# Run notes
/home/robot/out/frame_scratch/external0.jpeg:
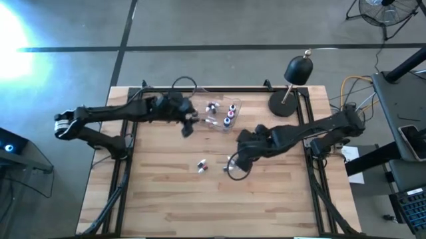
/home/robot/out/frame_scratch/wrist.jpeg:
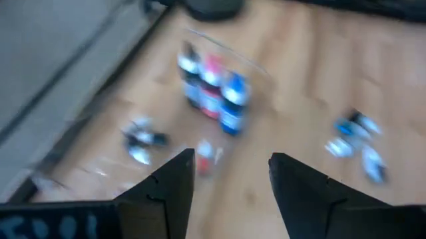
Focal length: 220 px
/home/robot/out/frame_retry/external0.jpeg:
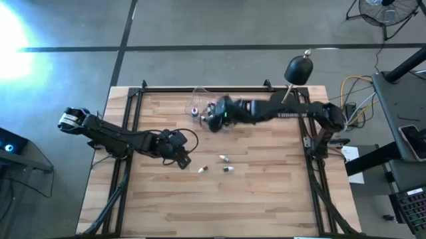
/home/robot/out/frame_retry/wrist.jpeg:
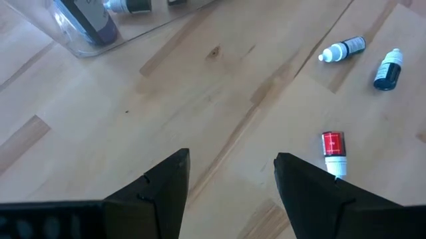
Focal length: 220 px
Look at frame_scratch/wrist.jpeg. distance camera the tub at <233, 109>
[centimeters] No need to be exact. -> 30 cm
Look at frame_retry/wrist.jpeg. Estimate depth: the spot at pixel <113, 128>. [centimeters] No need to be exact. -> 22 cm
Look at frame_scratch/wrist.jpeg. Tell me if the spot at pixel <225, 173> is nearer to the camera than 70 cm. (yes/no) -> yes
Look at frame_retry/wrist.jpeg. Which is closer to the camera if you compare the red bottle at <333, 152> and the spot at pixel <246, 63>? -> the red bottle at <333, 152>
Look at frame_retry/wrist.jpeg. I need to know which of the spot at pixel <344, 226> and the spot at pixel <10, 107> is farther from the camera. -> the spot at pixel <10, 107>
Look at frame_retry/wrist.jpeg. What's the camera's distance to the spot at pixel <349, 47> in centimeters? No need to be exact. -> 25 cm
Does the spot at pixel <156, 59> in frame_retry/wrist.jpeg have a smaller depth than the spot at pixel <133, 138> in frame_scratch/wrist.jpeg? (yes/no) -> yes
